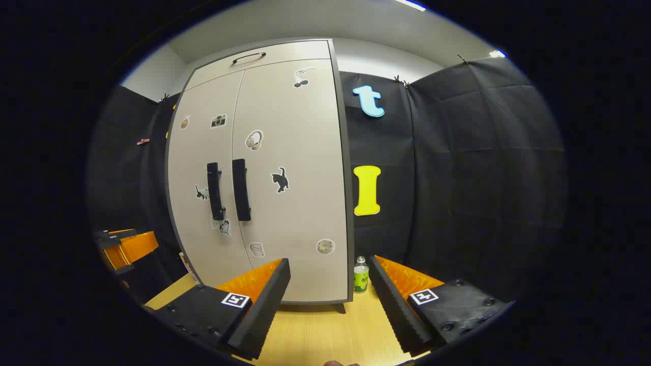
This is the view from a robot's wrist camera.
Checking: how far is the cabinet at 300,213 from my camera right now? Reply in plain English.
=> The camera is 12.9 in from the cabinet at 300,213.
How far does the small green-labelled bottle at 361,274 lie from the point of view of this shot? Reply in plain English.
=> Its depth is about 20.5 in.
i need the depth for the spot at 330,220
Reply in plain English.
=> Roughly 13.1 in from the viewpoint.
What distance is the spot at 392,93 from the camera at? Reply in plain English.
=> 35.3 in from the camera.
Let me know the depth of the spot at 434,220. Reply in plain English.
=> It's about 28.8 in away.
